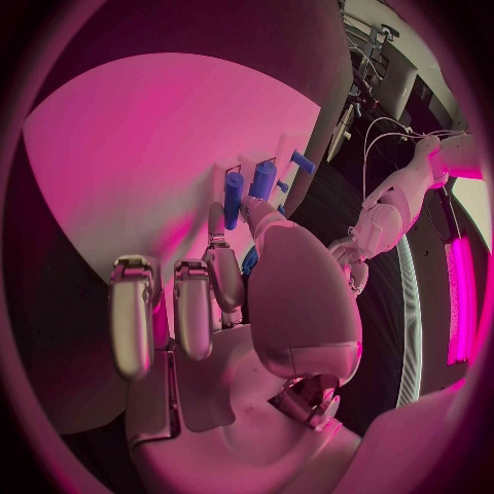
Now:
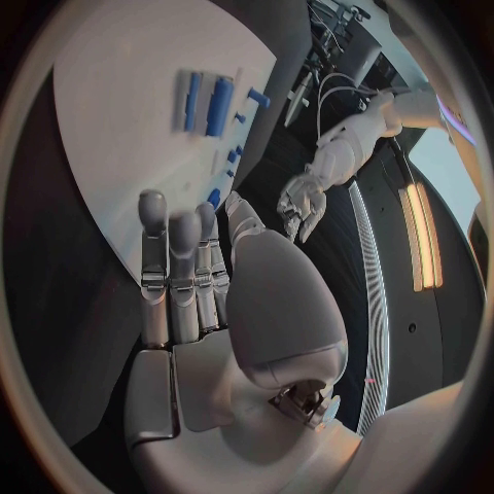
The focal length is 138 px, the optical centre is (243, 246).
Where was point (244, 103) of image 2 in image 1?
[286, 168]
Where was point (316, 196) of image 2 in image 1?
[358, 266]
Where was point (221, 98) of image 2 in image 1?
[261, 187]
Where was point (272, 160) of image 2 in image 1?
[314, 197]
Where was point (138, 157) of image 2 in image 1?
[173, 256]
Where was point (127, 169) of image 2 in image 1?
[162, 267]
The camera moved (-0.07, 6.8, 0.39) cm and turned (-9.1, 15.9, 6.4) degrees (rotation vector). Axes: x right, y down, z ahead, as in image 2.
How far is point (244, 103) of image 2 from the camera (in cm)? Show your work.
In image 1: (286, 168)
Lens distortion: too large to triangulate
Depth by eye: about 21.4 cm
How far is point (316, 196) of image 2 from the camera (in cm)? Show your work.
In image 1: (358, 266)
Lens distortion: too large to triangulate
Depth by eye: about 31.4 cm
